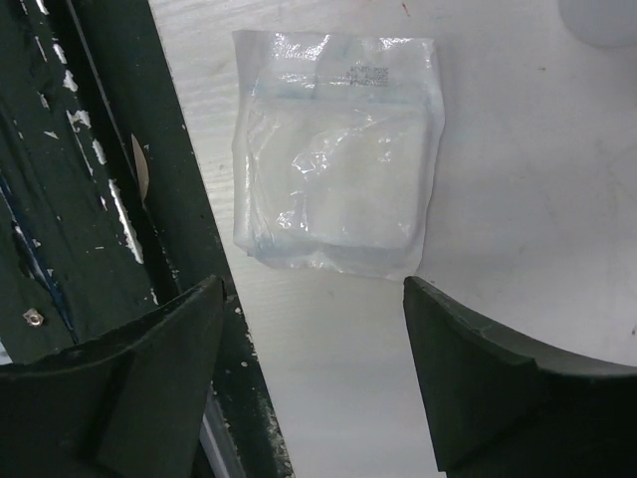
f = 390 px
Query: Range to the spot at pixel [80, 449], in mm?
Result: Its depth is about 63 millimeters.
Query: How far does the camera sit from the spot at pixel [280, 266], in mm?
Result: It's 208 millimeters away.
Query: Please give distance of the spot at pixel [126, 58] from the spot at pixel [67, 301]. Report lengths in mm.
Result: Around 140 millimeters.
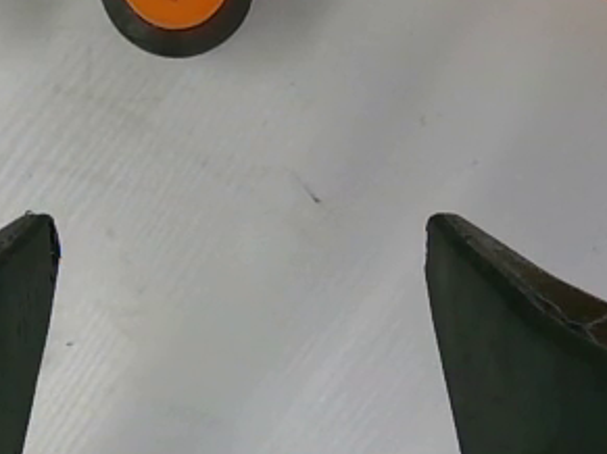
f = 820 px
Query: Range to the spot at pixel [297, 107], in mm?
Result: Its depth is about 302 millimeters.
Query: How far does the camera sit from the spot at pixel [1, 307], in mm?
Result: It's 114 millimeters away.
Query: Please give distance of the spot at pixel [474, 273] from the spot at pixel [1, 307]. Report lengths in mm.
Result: Around 68 millimeters.
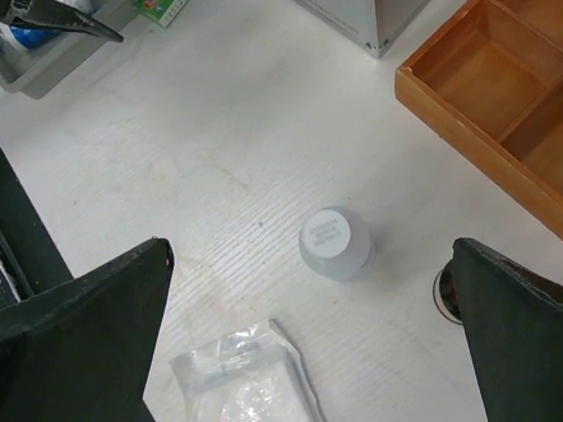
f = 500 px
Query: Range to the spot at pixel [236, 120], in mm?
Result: Its depth is about 422 millimeters.
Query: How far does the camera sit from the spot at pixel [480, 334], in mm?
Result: It's 123 millimeters away.
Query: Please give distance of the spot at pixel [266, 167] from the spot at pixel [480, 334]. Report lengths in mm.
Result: Around 298 millimeters.
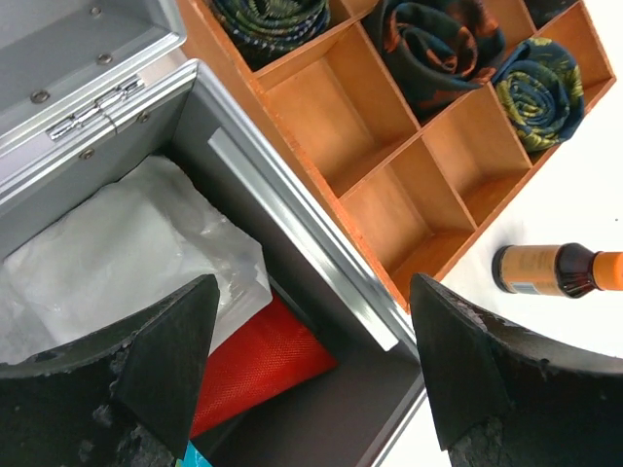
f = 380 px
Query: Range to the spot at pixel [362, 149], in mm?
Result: Its depth is about 286 millimeters.
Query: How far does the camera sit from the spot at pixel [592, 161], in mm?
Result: It's 429 millimeters away.
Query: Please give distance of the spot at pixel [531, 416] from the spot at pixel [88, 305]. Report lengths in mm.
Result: Around 141 millimeters.
